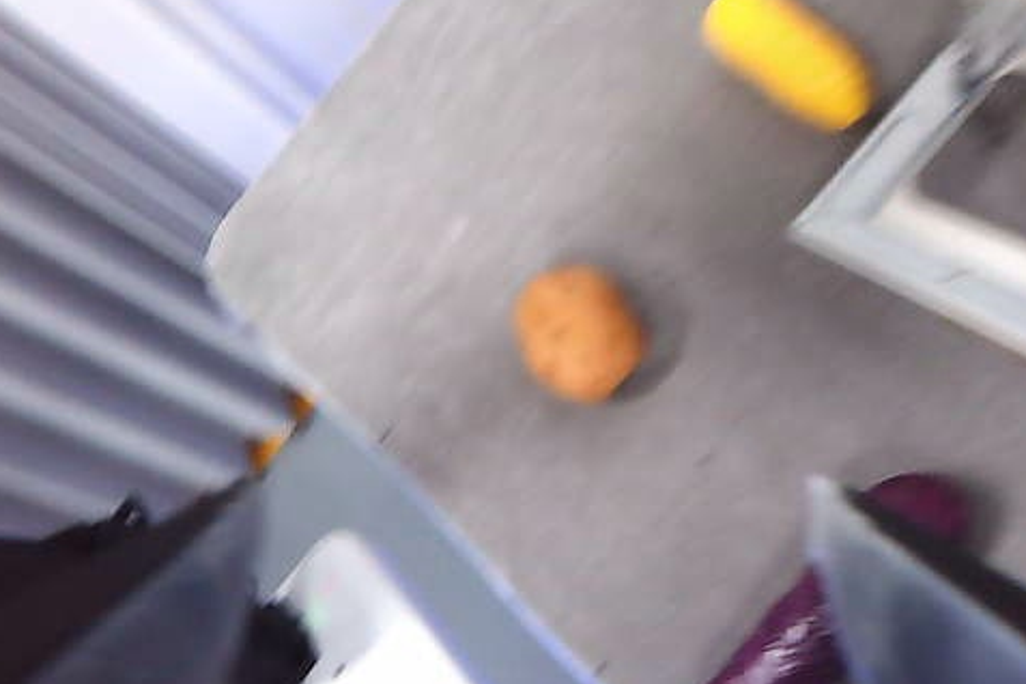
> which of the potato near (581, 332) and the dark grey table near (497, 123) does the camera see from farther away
dark grey table
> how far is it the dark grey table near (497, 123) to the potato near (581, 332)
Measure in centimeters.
24.9
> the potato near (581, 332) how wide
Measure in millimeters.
80
